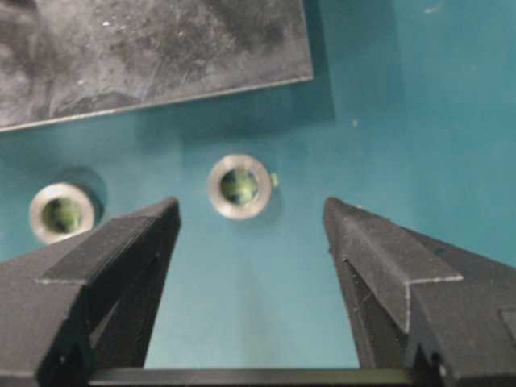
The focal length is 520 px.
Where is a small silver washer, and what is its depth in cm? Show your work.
Location: (230, 210)
Edges: (239, 154), (239, 219)
Span in pixels = 219 − 154 = 65 px
Real span ≈ 2.5 cm
Depth = focal length × real span / span in pixels = 520 × 2.5 / 65 = 20.0 cm
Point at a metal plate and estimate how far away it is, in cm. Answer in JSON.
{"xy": [81, 58], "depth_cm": 18.1}
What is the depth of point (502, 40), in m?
0.208
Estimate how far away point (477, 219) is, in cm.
21.8
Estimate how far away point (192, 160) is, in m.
0.212
